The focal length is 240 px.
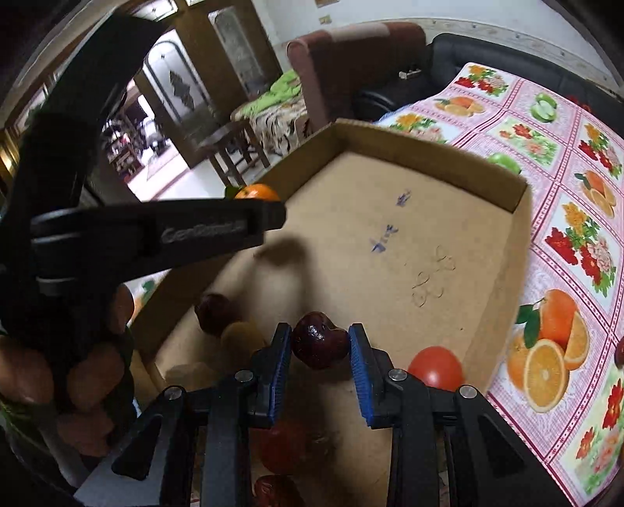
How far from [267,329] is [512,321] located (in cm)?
14.9

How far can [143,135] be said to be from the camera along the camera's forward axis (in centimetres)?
325.6

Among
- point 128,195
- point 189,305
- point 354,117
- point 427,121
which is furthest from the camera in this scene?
point 128,195

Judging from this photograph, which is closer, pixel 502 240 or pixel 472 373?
pixel 472 373

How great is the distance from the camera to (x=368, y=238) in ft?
0.577

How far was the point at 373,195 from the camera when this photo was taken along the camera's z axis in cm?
19.9

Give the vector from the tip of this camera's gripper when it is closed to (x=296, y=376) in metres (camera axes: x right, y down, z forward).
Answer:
(-0.014, 0.029, 0.006)

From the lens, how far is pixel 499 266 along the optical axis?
0.138 m

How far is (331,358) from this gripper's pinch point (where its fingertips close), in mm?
20

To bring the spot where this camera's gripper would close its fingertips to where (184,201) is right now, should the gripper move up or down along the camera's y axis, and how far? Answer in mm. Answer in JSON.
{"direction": "up", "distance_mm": 54}

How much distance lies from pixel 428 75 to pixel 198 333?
1659 millimetres

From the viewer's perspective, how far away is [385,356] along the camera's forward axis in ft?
0.301

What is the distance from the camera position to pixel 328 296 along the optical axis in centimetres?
15.9

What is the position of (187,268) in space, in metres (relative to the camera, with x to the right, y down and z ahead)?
(-0.107, 0.000, 0.176)

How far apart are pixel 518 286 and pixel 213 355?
7.97 inches

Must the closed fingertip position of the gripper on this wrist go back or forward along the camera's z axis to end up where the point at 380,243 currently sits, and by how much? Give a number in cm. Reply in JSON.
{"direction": "forward", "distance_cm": 4.2}

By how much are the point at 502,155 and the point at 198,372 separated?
1.163ft

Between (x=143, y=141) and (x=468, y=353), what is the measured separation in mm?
5433

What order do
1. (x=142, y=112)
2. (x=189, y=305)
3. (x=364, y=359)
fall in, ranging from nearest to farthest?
(x=364, y=359) < (x=189, y=305) < (x=142, y=112)

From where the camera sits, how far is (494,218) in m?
0.158

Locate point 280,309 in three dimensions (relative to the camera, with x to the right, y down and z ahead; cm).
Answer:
(-2.6, 2.8, 16.3)

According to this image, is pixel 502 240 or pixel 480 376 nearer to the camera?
pixel 480 376

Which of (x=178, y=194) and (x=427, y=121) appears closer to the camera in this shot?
(x=427, y=121)

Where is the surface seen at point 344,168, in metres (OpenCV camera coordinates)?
(0.027, -0.103, 0.230)

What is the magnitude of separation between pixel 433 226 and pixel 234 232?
0.151m

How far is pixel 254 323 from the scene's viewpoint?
16.2cm

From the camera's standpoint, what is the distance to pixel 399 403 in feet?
0.220
